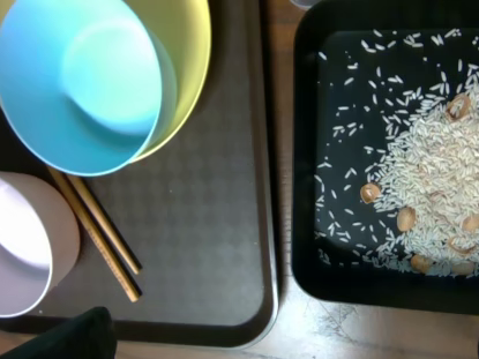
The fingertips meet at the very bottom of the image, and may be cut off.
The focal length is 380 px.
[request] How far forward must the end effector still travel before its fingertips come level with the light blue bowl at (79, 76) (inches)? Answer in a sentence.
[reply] Ignoring sideways offset, the light blue bowl is ahead of the fingertips along the tool axis by 8.8 in.
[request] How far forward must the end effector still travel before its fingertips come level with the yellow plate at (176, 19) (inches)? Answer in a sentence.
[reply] Ignoring sideways offset, the yellow plate is ahead of the fingertips along the tool axis by 8.8 in.
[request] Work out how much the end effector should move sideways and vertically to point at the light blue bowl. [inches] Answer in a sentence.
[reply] The sideways and vertical offset from the gripper's axis to the light blue bowl is 6.4 in left and 1.7 in up.
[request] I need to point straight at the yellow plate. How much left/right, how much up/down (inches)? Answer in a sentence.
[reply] The end effector points straight at the yellow plate after shifting 3.3 in left and 3.2 in up.
